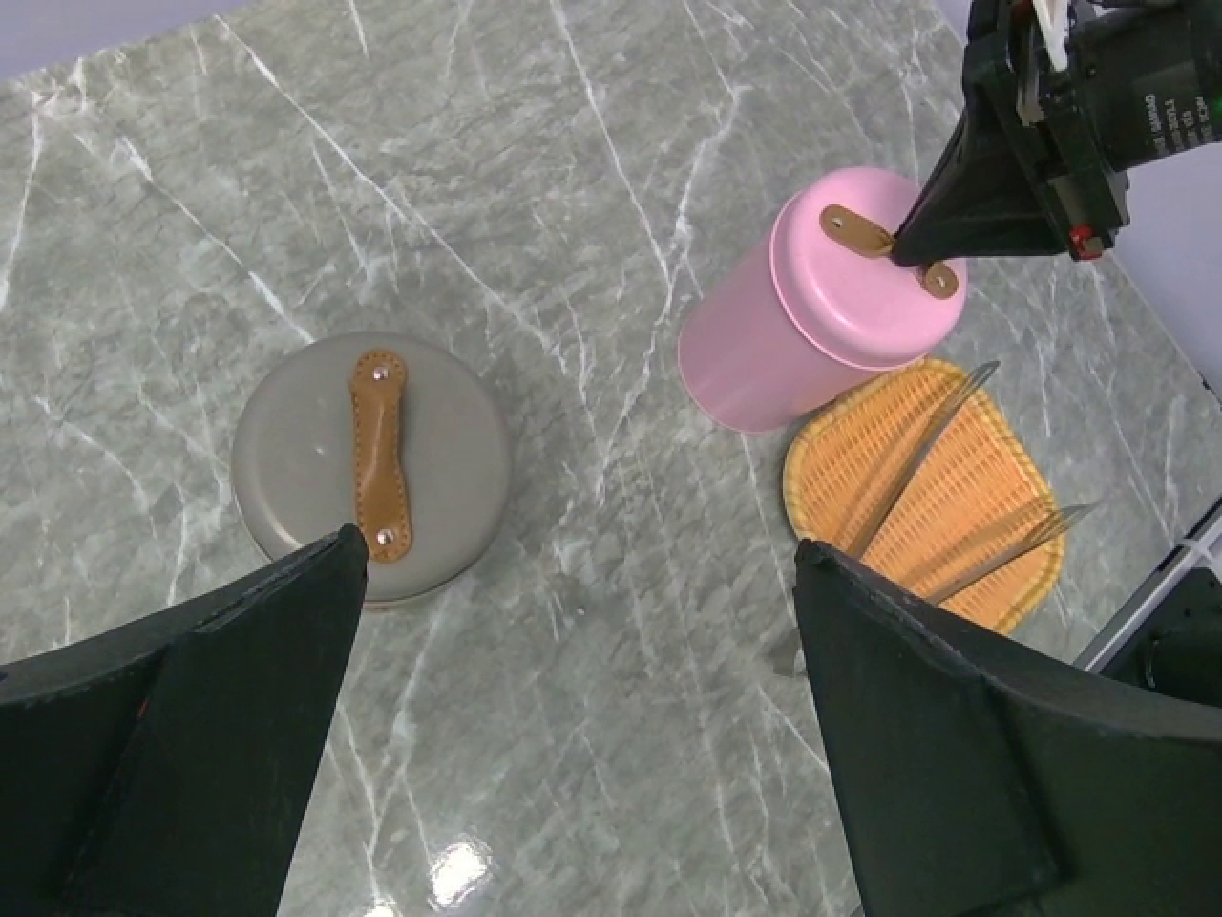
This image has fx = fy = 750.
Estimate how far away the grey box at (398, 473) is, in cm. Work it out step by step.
Actual span ≈ 10.4 cm
Edge pixels: (246, 403), (499, 520)
Span in the image = √((499 − 246)² + (520 − 403)²) = 279 px
Depth = focal length × actual span ÷ span in the image = 750 × 10.4 ÷ 279 = 28.0 cm
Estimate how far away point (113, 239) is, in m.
0.43
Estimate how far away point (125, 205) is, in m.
0.43
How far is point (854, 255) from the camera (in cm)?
37.8
